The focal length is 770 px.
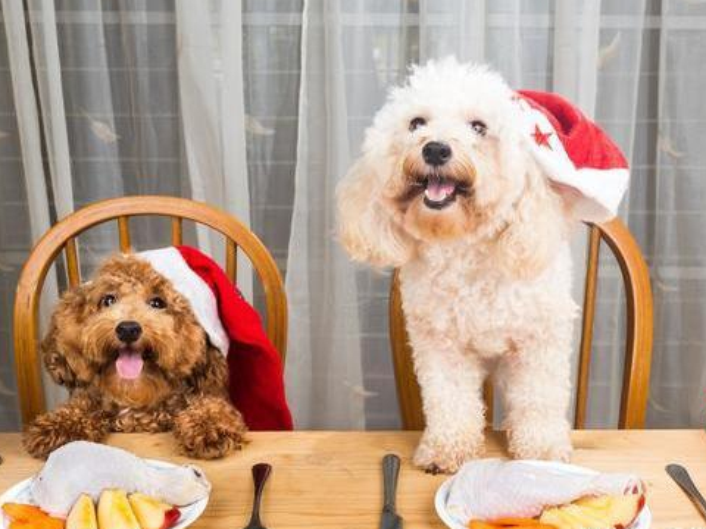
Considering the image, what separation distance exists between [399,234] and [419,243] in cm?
3

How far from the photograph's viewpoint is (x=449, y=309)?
2.97ft

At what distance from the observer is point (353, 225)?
884 mm

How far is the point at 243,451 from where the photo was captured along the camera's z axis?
95 centimetres

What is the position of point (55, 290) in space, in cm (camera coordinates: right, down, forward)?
(-67, 6, 169)

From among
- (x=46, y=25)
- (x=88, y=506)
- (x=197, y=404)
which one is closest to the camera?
(x=88, y=506)

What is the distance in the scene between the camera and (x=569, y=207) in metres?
0.90

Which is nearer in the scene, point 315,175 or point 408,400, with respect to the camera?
point 408,400

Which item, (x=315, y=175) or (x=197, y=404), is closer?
(x=197, y=404)

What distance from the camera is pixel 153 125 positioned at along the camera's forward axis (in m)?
1.67

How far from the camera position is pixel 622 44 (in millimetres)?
1627

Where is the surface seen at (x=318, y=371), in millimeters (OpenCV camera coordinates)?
(-80, 246, 1772)

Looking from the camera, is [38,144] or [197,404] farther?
[38,144]

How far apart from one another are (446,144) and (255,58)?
37.4 inches

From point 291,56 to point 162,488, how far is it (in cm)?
111

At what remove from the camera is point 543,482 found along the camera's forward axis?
2.41ft

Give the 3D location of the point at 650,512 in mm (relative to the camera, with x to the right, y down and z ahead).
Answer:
(304, 253, 798)

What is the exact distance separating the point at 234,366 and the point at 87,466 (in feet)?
1.24

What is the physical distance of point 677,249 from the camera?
1.71 meters

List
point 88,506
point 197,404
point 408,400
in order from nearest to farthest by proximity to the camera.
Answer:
point 88,506, point 197,404, point 408,400

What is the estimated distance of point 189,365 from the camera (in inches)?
39.4

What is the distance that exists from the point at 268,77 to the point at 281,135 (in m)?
0.13

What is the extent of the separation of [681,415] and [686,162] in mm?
579
